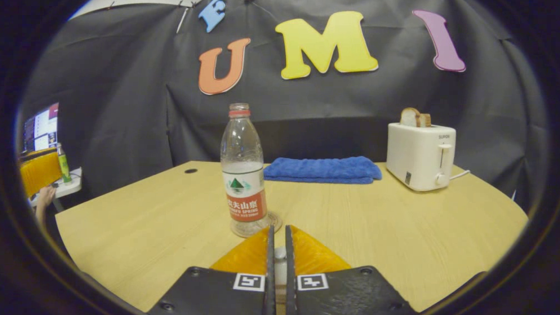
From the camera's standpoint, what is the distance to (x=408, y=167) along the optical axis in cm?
35.3

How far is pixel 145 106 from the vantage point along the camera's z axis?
75.4 cm

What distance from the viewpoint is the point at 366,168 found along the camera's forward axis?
48.8cm

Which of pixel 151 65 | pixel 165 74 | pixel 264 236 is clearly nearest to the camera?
pixel 264 236

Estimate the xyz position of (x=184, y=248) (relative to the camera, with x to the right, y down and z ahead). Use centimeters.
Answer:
(-15.4, 17.0, 22.3)

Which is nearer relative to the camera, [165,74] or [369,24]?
[369,24]

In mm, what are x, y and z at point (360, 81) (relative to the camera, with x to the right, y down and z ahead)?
(268, -280, 493)

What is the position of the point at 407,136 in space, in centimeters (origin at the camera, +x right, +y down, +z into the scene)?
(31.3, -5.3, 35.2)

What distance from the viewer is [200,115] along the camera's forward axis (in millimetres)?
797

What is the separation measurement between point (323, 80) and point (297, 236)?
581 mm

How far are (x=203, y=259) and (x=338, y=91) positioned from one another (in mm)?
621

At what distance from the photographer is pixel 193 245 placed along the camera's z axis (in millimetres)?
233

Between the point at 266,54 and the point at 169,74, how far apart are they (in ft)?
2.221

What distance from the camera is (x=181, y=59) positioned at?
2.598 ft

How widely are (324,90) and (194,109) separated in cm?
64.8

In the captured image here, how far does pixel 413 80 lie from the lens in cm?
40.0

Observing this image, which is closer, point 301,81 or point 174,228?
point 174,228

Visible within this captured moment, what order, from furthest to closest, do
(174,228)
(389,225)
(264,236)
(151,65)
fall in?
(151,65) > (174,228) > (389,225) > (264,236)

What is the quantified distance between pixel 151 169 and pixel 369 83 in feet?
3.693

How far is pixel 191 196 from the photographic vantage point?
0.425m

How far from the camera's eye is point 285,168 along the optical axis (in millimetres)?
568

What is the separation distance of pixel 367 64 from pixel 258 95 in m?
0.434

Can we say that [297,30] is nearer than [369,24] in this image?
No
